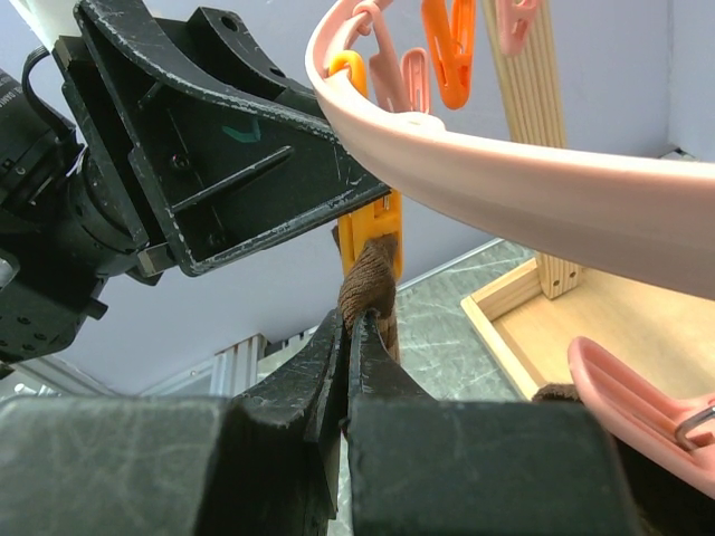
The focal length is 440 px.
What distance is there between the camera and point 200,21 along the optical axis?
178 millimetres

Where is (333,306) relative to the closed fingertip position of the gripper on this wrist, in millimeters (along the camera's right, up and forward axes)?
(-49, -50, 587)

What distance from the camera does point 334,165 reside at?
12.7 centimetres

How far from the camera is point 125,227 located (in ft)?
0.637

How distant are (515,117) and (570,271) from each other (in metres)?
0.234

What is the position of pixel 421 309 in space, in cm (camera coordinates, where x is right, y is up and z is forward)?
(7.9, -6.3, 62.8)

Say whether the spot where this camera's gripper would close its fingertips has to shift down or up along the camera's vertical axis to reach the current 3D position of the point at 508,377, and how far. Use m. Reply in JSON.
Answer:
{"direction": "down", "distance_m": 0.098}

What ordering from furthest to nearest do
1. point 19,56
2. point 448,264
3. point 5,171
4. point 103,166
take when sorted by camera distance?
1. point 448,264
2. point 19,56
3. point 5,171
4. point 103,166

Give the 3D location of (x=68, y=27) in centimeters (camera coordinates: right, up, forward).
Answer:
(-10.4, 8.3, 15.1)

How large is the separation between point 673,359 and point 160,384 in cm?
76.9

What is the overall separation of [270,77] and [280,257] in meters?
0.503

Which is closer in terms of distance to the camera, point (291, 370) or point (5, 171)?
point (291, 370)

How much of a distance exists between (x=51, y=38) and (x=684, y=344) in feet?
1.743

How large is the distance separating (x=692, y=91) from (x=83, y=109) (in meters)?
0.679

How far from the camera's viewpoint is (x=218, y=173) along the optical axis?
0.494ft

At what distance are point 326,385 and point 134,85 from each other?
126 mm

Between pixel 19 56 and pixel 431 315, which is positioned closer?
pixel 19 56

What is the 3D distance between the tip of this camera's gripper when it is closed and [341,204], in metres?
0.041

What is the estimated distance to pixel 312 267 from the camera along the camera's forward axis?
680mm

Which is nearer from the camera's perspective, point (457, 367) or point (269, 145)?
point (269, 145)

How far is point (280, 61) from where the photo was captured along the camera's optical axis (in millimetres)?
492

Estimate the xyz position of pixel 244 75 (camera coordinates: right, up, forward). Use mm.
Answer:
(-48, 75, 172)

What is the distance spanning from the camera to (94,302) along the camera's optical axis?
24.7 cm

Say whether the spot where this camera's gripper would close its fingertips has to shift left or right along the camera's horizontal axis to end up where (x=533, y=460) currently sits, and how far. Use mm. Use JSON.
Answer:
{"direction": "right", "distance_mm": 17}

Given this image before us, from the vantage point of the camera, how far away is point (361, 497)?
0.029 meters

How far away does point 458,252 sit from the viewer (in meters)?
0.692

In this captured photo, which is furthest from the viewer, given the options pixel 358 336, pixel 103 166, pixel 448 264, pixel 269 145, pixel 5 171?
pixel 448 264
